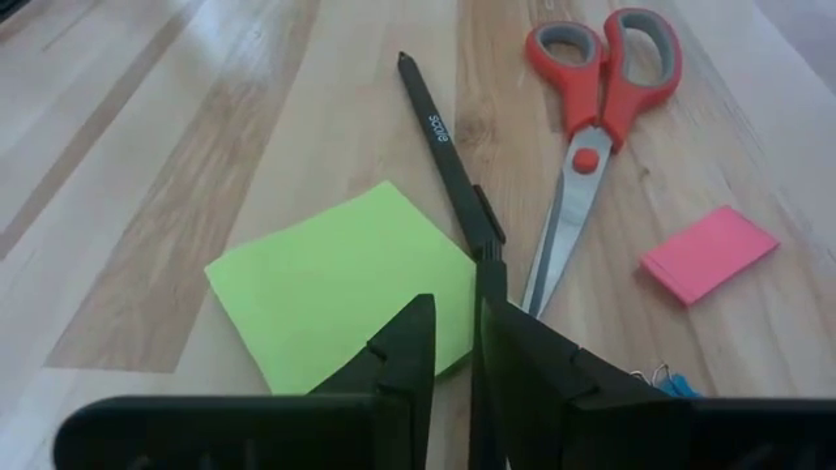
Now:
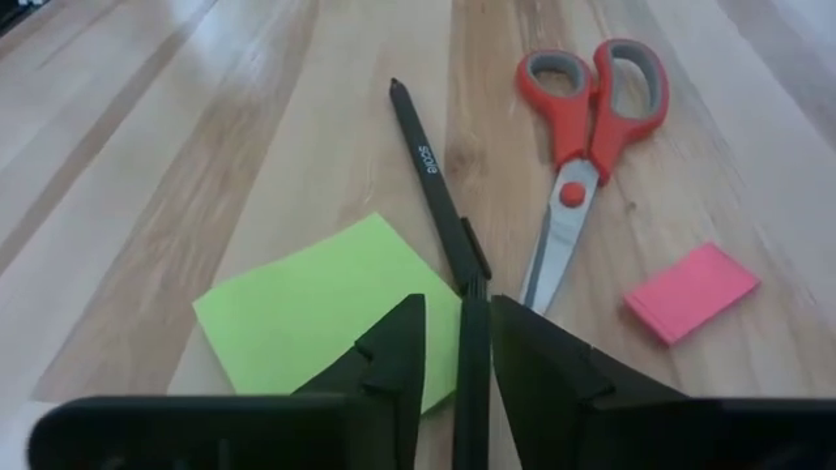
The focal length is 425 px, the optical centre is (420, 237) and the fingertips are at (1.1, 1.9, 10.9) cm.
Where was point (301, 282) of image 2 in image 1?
[313, 248]
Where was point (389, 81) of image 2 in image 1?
[397, 54]
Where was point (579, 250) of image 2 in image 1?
[593, 214]
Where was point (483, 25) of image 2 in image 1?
out of view
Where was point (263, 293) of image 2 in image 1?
[275, 257]
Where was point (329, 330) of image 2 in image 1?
[343, 294]
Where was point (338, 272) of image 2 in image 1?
[351, 237]
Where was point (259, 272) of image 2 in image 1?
[271, 238]
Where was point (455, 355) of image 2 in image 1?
[471, 317]
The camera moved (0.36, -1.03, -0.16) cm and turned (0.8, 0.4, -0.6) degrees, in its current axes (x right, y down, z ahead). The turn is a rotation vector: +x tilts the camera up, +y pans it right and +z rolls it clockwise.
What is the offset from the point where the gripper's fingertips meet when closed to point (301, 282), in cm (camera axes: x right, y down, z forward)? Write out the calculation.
Match in image 1: (313, 248)
Lens distortion: small
With the camera's turn undone = (313, 248) rotated by (-0.8, -0.4, 0.6) degrees = (310, 253)
Parallax in y = 253 - 282 = -29 px
Pixels from centre = 253 - 237 = 16 px
Depth = (focal length · move down - pixels from centre · move ahead) / parallax = (425 · (-1.03) - 16 · (-0.16)) / (-29) = (-437.75 - (-2.56)) / (-29) = -435.19 / (-29) = 15.0 cm
Right of the camera = (x - centre x) · depth / focal length = (301 - 420) · 15.0 / 425 = -4.2 cm
Down from the camera = (y - centre y) · depth / focal length = (282 - 237) · 15.0 / 425 = 1.6 cm
From the fingertips = (right, down, depth) - fingertips = (-4.2, 1.6, 15.0) - (1.1, 1.9, 10.9) = (-5.3, -0.3, 4.1) cm
If I closed now, would that point be between the fingertips? no
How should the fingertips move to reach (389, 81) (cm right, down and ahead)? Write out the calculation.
Match in image 1: (397, 54)
Lens distortion: small
With the camera's turn undone = (397, 54) rotated by (-0.8, -0.4, 0.6) degrees = (396, 61)
Parallax in y = 61 - 81 = -20 px
Pixels from centre = 61 - 237 = -176 px
Depth = (focal length · move down - pixels from centre · move ahead) / parallax = (425 · (-1.03) - (-176) · (-0.16)) / (-20) = (-437.75 - 28.16) / (-20) = -465.91 / (-20) = 23.3 cm
Right of the camera = (x - centre x) · depth / focal length = (389 - 420) · 23.3 / 425 = -1.7 cm
Down from the camera = (y - centre y) · depth / focal length = (81 - 237) · 23.3 / 425 = -8.6 cm
From the fingertips = (right, down, depth) - fingertips = (-1.7, -8.6, 23.3) - (1.1, 1.9, 10.9) = (-2.8, -10.5, 12.4) cm
If I closed now, would that point be between the fingertips? no
